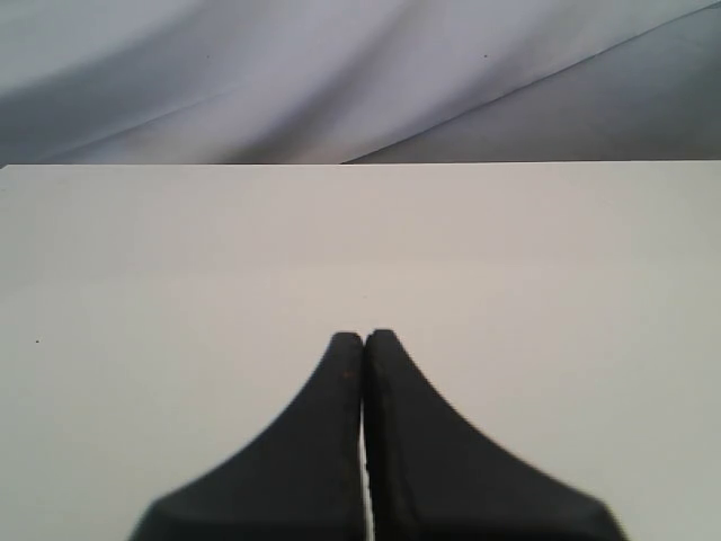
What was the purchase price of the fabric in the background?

The photo cannot show that.

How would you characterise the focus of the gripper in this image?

The gripper appears slightly blurred, particularly towards the bottom of the image.

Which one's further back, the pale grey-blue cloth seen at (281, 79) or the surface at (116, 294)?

The pale grey-blue cloth seen at (281, 79).

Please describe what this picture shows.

The picture shows a dark two-fingered gripper above a bare, pale surface, with draped greyish fabric in the background.

